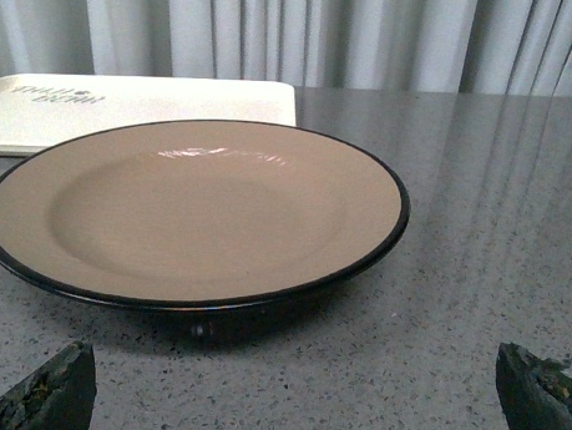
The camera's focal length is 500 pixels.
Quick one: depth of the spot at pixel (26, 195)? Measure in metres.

Looks like 0.259 m.

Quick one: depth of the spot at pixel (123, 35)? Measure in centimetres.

67.3 cm.

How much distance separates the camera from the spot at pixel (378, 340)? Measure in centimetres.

Somewhere near 23.9 cm.

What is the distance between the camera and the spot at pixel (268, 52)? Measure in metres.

The depth is 0.687 m.

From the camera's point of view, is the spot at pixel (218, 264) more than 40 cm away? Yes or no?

no

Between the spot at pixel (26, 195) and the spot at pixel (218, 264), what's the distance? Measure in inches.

Close to 4.4 in.

